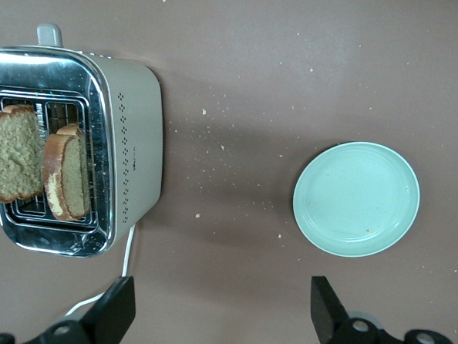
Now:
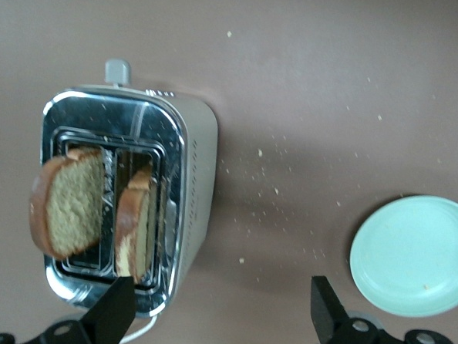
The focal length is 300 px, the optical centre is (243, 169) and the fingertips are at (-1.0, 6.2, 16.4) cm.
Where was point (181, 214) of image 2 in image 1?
[110, 159]
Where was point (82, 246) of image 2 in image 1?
[27, 193]
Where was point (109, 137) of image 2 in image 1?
[39, 92]
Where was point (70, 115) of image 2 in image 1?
[0, 72]
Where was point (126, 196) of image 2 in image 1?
[50, 139]
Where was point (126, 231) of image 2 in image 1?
[51, 169]
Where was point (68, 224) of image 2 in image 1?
[7, 171]
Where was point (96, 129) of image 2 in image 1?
[25, 84]
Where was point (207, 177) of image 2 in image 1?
[149, 133]
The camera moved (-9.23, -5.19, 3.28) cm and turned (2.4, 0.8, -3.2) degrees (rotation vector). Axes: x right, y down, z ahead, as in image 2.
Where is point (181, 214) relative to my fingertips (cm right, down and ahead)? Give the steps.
Same point in image 1: (110, 159)
Lens distortion: small
Corrected for the turn = (110, 159) rotated by (-2.4, -0.8, 3.2) degrees = (106, 164)
Disparity in x = 106 - 181 = -75 px
Pixels from centre = 106 - 243 = -137 px
Depth = (focal length * move right - pixels from centre * move ahead) / disparity = (300 * (-9.23) - (-137) * 3.28) / (-75) = (-2769 - (-449.36)) / (-75) = -2319.64 / (-75) = 30.9 cm
Right of the camera = (x - centre x) * depth / focal length = (181 - 243) * 30.9 / 300 = -6.4 cm
Down from the camera = (y - centre y) * depth / focal length = (214 - 169) * 30.9 / 300 = 4.6 cm
From the fingertips = (right, down, depth) - fingertips = (-6.4, 4.6, 30.9) - (-1.0, 6.2, 16.4) = (-5.4, -1.6, 14.5) cm
Between the fingers? no
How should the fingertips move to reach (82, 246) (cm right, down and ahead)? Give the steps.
Same point in image 1: (27, 193)
Lens distortion: small
Corrected for the turn = (27, 193) rotated by (-2.4, -0.8, 3.2) degrees = (18, 194)
Disparity in x = 18 - 82 = -64 px
Pixels from centre = 18 - 243 = -225 px
Depth = (focal length * move right - pixels from centre * move ahead) / disparity = (300 * (-9.23) - (-225) * 3.28) / (-64) = (-2769 - (-738)) / (-64) = -2031 / (-64) = 31.7 cm
Right of the camera = (x - centre x) * depth / focal length = (82 - 243) * 31.7 / 300 = -17.0 cm
Down from the camera = (y - centre y) * depth / focal length = (246 - 169) * 31.7 / 300 = 8.1 cm
From the fingertips = (right, down, depth) - fingertips = (-17.0, 8.1, 31.7) - (-1.0, 6.2, 16.4) = (-16.0, 1.9, 15.3) cm
Between the fingers? no
